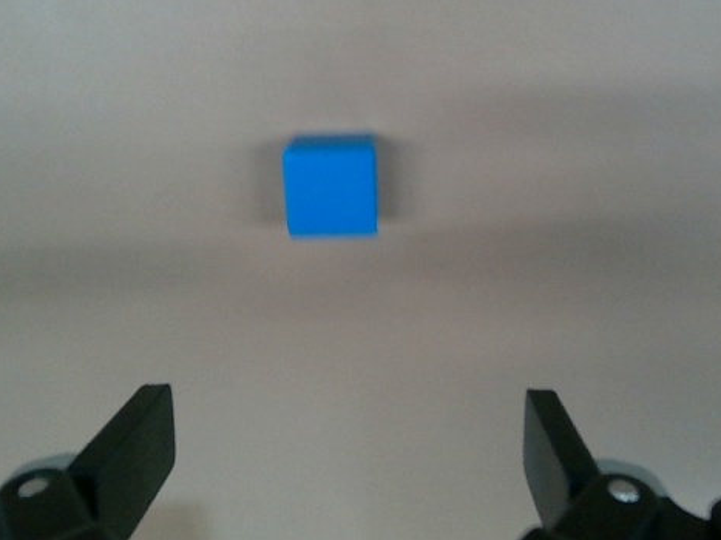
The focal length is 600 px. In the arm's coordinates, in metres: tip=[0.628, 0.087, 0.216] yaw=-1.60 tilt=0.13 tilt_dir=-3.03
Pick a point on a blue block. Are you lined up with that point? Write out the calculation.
Blue block: at (331, 168)
Going straight down, the gripper lands at: (366, 221)
Error right in the image ≈ -0.018 m
Error up in the image ≈ 0.029 m
Image right, in the arm's axes = (cos(yaw), sin(yaw)) = (cos(-1.60), sin(-1.60)) = (-0.029, -1.000)
Image up, in the arm's axes = (-sin(yaw), cos(yaw)) = (1.000, -0.029)
Move = error right × image right + error up × image up = -0.018 × (-0.029, -1.000) + 0.029 × (1.000, -0.029) = (0.030, 0.017) m
New position = tip + move = (0.628, 0.087) + (0.030, 0.017) = (0.658, 0.104) m
Distance to move = √(0.030² + 0.017²) = 0.034 m
Lined up (within 0.02 m)? 0.034 ≥ 0.02, so no
